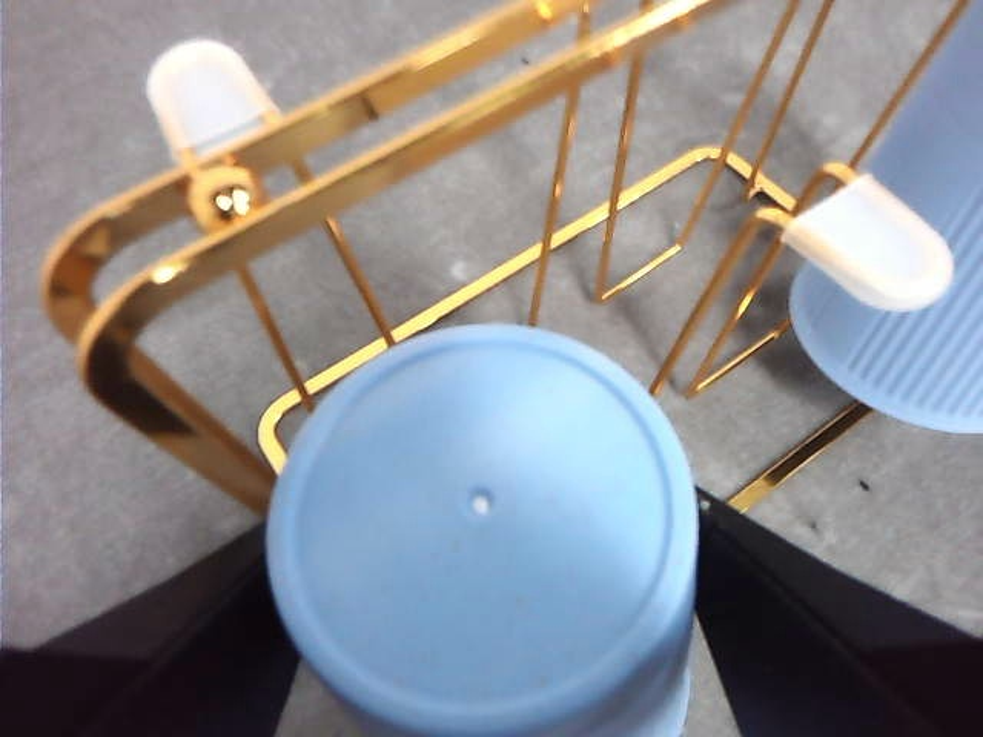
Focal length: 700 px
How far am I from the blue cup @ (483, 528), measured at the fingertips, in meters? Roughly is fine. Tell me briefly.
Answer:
0.05 metres away.
